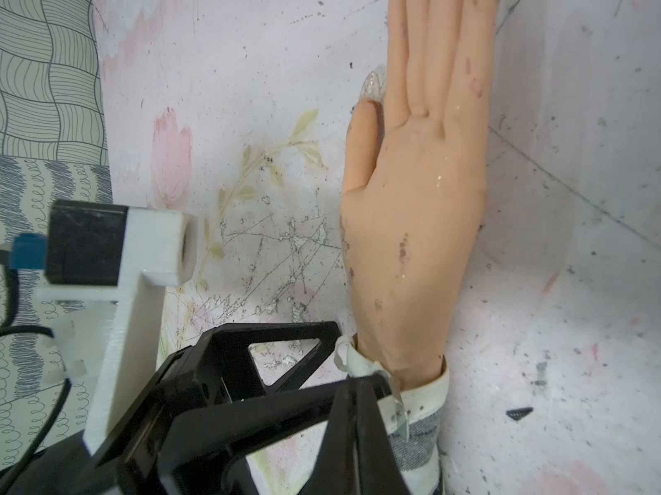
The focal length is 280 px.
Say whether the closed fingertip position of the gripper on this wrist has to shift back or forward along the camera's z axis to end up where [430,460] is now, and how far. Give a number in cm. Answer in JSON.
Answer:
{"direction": "forward", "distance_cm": 4.4}

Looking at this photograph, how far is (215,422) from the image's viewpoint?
97 millimetres

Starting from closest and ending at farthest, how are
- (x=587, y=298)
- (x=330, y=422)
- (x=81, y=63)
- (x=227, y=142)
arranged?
(x=330, y=422)
(x=587, y=298)
(x=227, y=142)
(x=81, y=63)

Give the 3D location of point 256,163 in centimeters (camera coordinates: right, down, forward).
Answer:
(-6.3, -6.8, 24.4)

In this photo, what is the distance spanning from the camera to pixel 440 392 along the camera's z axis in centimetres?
12.7

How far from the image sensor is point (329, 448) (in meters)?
0.068

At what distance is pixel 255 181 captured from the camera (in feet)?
0.816

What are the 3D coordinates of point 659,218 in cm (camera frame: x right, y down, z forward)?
(12.2, -1.0, 9.4)

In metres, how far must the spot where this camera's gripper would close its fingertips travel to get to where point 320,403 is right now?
0.016

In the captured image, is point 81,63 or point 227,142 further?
point 81,63

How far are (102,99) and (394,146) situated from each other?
63.7cm

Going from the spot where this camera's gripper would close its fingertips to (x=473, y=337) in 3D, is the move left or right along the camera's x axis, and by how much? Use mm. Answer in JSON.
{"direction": "right", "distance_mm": 68}

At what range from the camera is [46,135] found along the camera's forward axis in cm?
48.2

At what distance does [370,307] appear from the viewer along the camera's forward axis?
0.415 ft

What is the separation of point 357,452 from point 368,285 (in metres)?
0.066

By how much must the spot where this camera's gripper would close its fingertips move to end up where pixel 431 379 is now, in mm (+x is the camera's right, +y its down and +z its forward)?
(40, 8, 31)

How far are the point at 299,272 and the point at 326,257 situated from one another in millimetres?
31

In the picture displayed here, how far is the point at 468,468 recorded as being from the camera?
15.0cm

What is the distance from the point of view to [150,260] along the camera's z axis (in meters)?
0.118

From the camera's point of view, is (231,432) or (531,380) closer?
(231,432)

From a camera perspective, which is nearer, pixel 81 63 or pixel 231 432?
pixel 231 432

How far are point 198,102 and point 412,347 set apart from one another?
0.307 m

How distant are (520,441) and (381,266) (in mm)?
109

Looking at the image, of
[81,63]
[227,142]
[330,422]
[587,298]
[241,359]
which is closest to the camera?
[330,422]

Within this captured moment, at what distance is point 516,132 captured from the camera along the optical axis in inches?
4.72

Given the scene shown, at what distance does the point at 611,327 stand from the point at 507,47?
12.1 cm

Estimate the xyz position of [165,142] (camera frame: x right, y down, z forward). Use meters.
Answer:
(-0.202, -0.122, 0.358)
